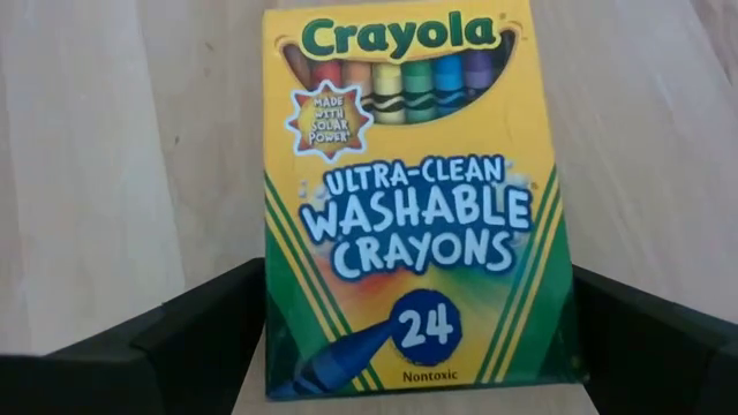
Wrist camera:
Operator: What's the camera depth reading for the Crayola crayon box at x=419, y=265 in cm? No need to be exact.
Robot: approximately 8 cm
